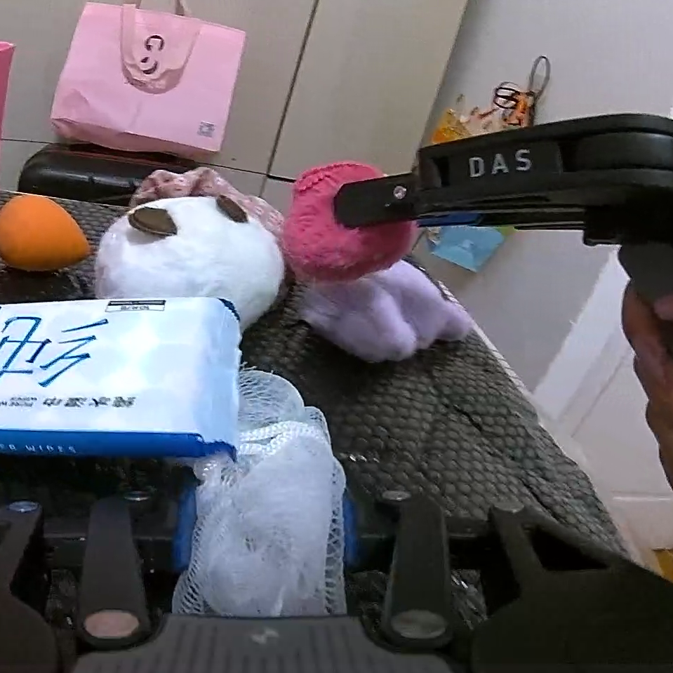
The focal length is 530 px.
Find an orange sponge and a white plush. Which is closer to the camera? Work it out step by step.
Orange sponge: pixel (34, 235), depth ≈ 24.0 cm
White plush: pixel (213, 254), depth ≈ 20.8 cm
Comparison: 20.8 < 24.0
Closer: white plush
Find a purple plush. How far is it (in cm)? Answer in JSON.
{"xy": [385, 314], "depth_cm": 25.2}
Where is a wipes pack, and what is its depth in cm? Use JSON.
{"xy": [65, 377], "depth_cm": 14.4}
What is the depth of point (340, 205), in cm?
20.9
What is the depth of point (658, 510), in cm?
99.7
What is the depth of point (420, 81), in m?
1.047
